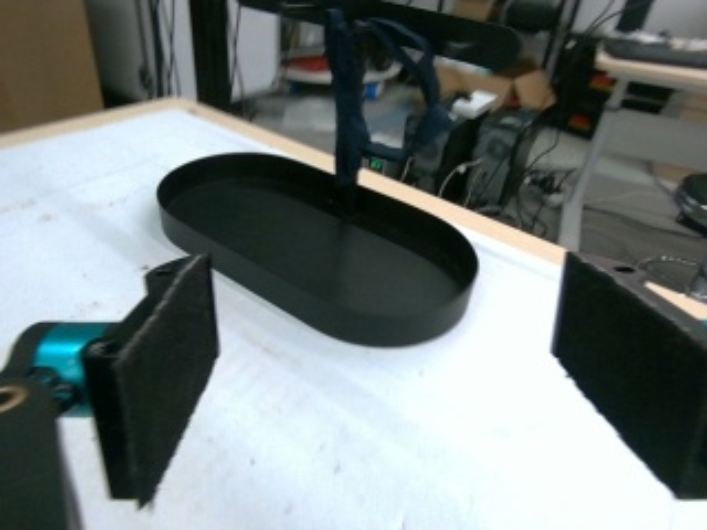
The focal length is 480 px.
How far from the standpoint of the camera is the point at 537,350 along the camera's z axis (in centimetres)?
34.2

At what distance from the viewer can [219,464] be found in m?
0.248

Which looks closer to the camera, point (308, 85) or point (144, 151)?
point (144, 151)

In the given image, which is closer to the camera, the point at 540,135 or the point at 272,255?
the point at 272,255

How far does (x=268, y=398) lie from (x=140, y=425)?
0.735 ft

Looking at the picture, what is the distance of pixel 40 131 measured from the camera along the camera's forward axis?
2.022ft

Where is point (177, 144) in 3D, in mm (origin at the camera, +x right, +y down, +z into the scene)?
(-214, -147, 577)

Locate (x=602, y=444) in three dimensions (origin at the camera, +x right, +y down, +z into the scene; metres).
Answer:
(0.144, 0.105, 0.283)

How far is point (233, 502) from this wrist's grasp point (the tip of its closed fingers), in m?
0.175

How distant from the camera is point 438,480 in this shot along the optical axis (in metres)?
0.254

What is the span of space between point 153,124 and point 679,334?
0.663 metres

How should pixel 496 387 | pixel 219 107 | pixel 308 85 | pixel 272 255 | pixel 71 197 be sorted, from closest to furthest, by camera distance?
1. pixel 496 387
2. pixel 272 255
3. pixel 71 197
4. pixel 219 107
5. pixel 308 85

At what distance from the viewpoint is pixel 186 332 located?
8.7 centimetres

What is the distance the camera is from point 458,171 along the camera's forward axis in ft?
5.729

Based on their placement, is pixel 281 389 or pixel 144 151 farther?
pixel 144 151

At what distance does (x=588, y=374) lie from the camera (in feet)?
0.310

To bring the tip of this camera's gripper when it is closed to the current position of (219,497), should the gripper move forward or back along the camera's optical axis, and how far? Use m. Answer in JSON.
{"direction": "forward", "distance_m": 0.121}

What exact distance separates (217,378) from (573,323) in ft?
0.787

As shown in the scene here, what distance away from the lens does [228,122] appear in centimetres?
69.5

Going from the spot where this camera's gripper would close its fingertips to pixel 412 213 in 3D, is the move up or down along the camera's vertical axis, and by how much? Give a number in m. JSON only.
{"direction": "up", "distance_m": 0.053}

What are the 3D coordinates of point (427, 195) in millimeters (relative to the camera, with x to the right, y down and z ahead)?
(86, -81, 563)

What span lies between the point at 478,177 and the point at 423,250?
1475mm

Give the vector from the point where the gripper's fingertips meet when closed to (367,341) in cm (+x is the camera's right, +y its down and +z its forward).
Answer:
(0.5, 4.5, 21.2)

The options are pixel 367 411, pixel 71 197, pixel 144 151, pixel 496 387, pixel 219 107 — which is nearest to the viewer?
pixel 367 411

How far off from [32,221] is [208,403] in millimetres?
270

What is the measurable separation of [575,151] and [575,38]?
1.922 feet

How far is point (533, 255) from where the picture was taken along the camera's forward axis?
47.0 cm
